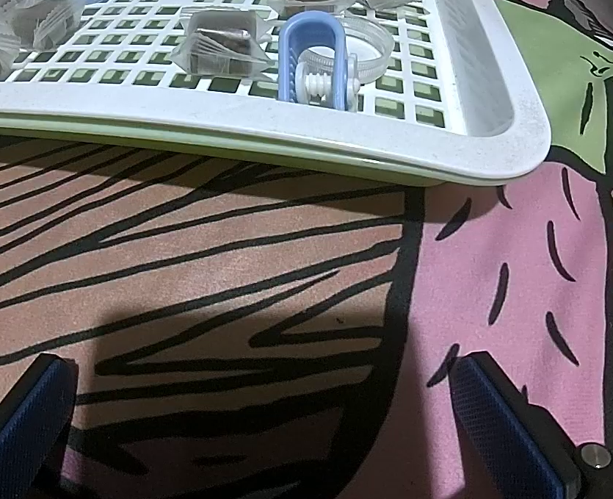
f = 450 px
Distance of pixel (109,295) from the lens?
123 millimetres.

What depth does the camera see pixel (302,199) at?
147 millimetres.

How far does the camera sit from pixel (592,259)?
142 millimetres.

